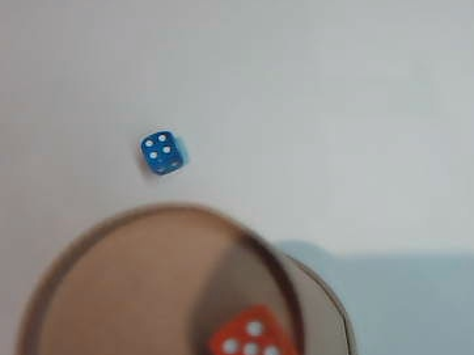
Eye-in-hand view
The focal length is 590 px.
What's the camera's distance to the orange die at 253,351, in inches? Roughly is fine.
Its depth is about 4 inches.

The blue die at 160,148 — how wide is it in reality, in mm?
I'd say 12 millimeters.

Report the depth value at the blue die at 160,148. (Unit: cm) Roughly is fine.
21 centimeters.

